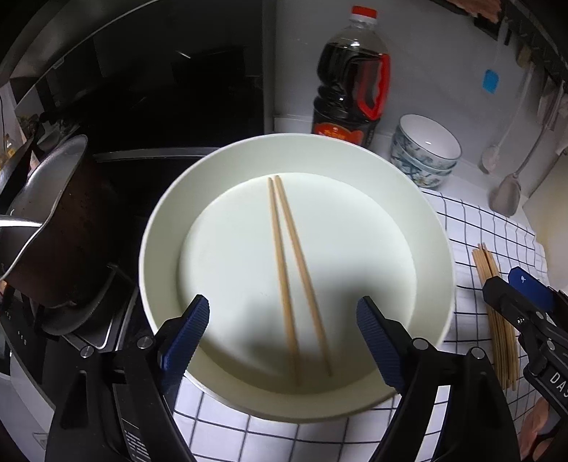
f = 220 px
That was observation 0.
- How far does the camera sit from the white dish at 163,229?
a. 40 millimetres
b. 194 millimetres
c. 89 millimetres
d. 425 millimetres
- b
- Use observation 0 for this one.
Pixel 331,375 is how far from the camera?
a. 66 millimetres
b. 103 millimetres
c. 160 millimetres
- c
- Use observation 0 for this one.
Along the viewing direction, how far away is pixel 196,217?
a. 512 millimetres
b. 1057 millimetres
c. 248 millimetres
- c
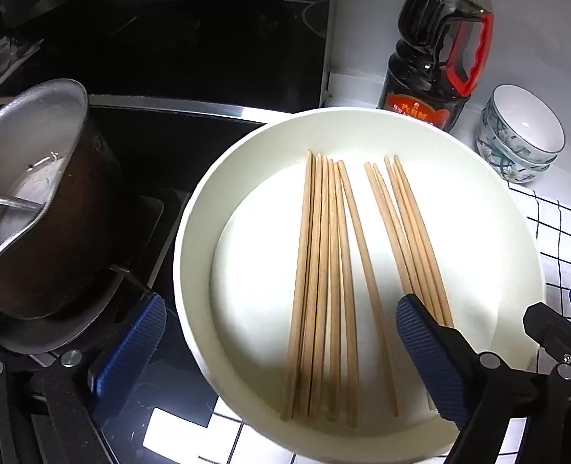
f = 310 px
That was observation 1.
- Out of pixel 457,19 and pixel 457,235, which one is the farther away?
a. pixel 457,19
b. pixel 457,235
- b
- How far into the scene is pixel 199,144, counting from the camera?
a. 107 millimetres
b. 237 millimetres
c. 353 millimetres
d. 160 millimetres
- c
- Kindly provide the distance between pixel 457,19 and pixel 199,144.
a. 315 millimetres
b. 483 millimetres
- a
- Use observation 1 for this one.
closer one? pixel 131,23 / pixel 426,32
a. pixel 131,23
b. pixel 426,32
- b
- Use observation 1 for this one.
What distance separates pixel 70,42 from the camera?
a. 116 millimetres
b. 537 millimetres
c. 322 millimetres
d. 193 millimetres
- c
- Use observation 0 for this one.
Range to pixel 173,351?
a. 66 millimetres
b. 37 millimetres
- a
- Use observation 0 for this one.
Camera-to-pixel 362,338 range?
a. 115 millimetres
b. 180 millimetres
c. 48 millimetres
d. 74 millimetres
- b
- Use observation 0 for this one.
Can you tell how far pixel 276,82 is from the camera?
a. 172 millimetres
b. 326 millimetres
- b
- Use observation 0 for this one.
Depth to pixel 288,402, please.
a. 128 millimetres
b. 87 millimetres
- a
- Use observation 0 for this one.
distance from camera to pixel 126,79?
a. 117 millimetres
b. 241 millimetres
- b
